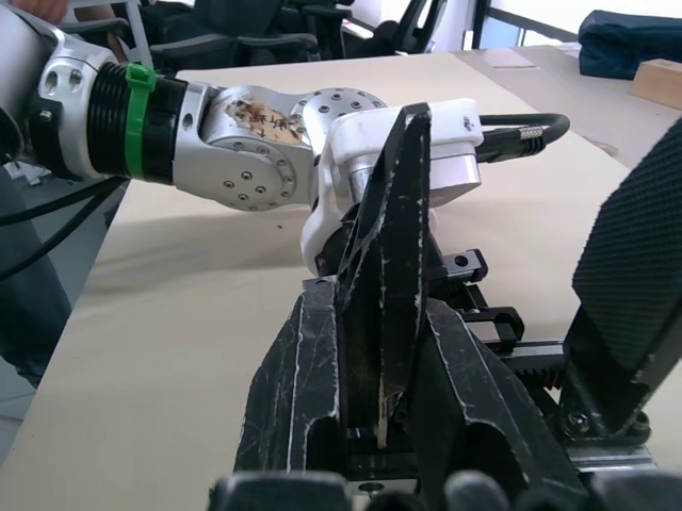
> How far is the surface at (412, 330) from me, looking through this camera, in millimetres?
74 millimetres
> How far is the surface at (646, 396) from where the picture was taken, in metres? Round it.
0.08 metres
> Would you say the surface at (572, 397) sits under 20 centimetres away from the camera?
yes
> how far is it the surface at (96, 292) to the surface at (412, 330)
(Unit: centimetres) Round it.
22 centimetres
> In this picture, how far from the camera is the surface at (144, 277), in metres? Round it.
0.24 metres
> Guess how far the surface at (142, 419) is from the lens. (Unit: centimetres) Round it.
17 centimetres
